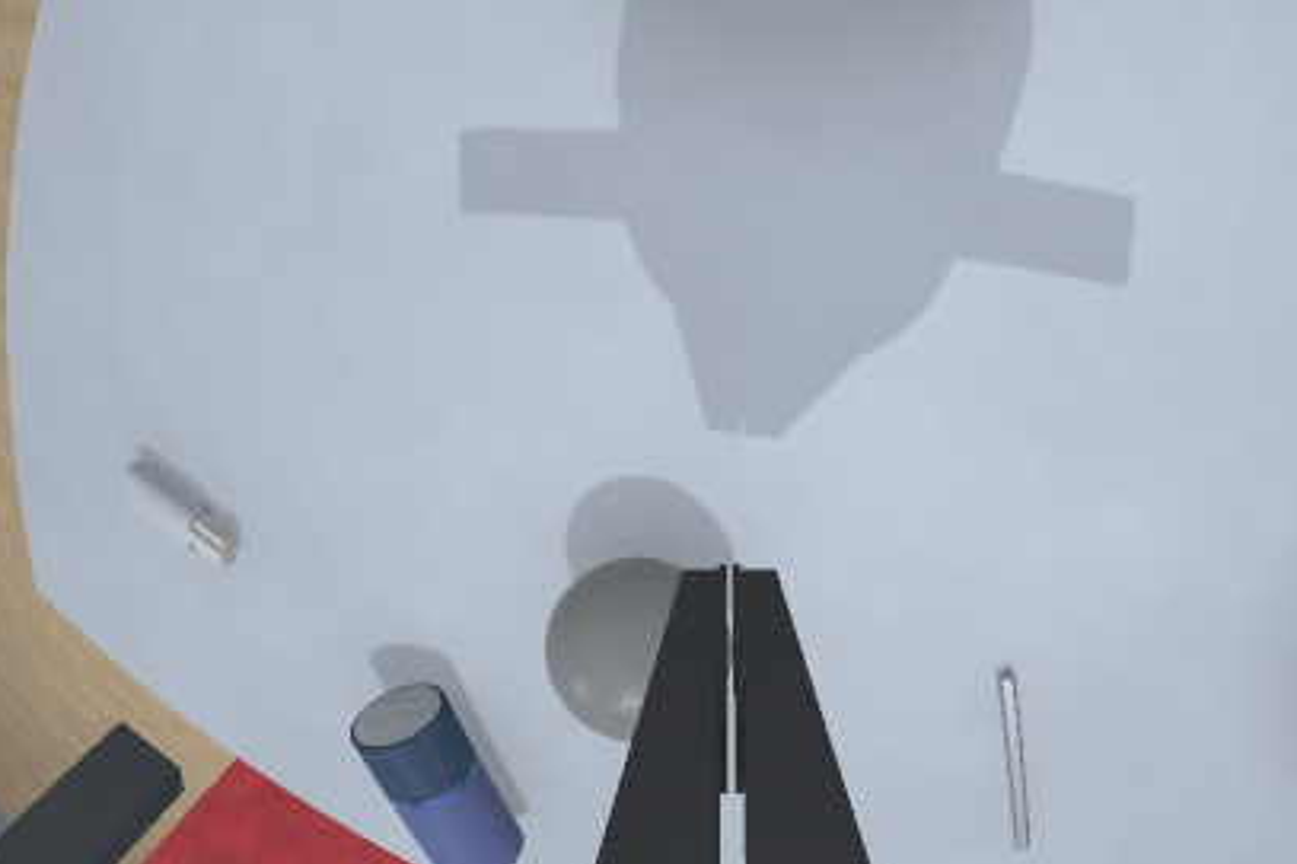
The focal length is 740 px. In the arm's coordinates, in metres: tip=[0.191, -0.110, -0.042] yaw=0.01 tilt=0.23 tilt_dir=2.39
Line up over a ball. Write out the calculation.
Ball: pixel (613, 642)
Spot straight below the gripper: (763, 491)
Offset right in the image ≈ -0.024 m
Offset up in the image ≈ -0.018 m
Image right, in the arm's axes = (cos(yaw), sin(yaw)) = (cos(0.01), sin(0.01)) = (1.000, 0.010)
Image up, in the arm's axes = (-sin(yaw), cos(yaw)) = (-0.010, 1.000)
Move = offset right × image right + offset up × image up = -0.024 × (1.000, 0.010) + (-0.018) × (-0.010, 1.000) = (-0.024, -0.018) m
New position = tip + move = (0.191, -0.110) + (-0.024, -0.018) = (0.167, -0.128) m
Distance to move = √((-0.024)² + (-0.018)²) = 0.030 m
Lined up already (within 0.02 m)? 0.030 ≥ 0.02, so no
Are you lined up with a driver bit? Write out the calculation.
Driver bit: pixel (1014, 757)
Spot straight below the gripper: (763, 491)
Offset right in the image ≈ 0.071 m
Offset up in the image ≈ -0.074 m
Image right, in the arm's axes = (cos(yaw), sin(yaw)) = (cos(0.01), sin(0.01)) = (1.000, 0.010)
Image up, in the arm's axes = (-sin(yaw), cos(yaw)) = (-0.010, 1.000)
Move = offset right × image right + offset up × image up = 0.071 × (1.000, 0.010) + (-0.074) × (-0.010, 1.000) = (0.072, -0.073) m
New position = tip + move = (0.191, -0.110) + (0.072, -0.073) = (0.263, -0.183) m
Distance to move = √(0.072² + (-0.073)²) = 0.103 m
Lined up (within 0.02 m)? 0.103 ≥ 0.02, so no
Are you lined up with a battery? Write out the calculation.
Battery: pixel (438, 782)
Spot straight below the gripper: (763, 491)
Offset right in the image ≈ -0.089 m
Offset up in the image ≈ -0.088 m
Image right, in the arm's axes = (cos(yaw), sin(yaw)) = (cos(0.01), sin(0.01)) = (1.000, 0.010)
Image up, in the arm's axes = (-sin(yaw), cos(yaw)) = (-0.010, 1.000)
Move = offset right × image right + offset up × image up = -0.089 × (1.000, 0.010) + (-0.088) × (-0.010, 1.000) = (-0.088, -0.089) m
New position = tip + move = (0.191, -0.110) + (-0.088, -0.089) = (0.103, -0.199) m
Distance to move = √((-0.088)² + (-0.089)²) = 0.125 m
Lined up (within 0.02 m)? 0.125 ≥ 0.02, so no
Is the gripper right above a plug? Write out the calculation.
Plug: pixel (180, 511)
Spot straight below the gripper: (763, 491)
Offset right in the image ≈ -0.184 m
Offset up in the image ≈ -0.019 m
Image right, in the arm's axes = (cos(yaw), sin(yaw)) = (cos(0.01), sin(0.01)) = (1.000, 0.010)
Image up, in the arm's axes = (-sin(yaw), cos(yaw)) = (-0.010, 1.000)
Move = offset right × image right + offset up × image up = -0.184 × (1.000, 0.010) + (-0.019) × (-0.010, 1.000) = (-0.184, -0.021) m
New position = tip + move = (0.191, -0.110) + (-0.184, -0.021) = (0.007, -0.131) m
Distance to move = √((-0.184)² + (-0.021)²) = 0.185 m
Lined up (within 0.02 m)? 0.185 ≥ 0.02, so no
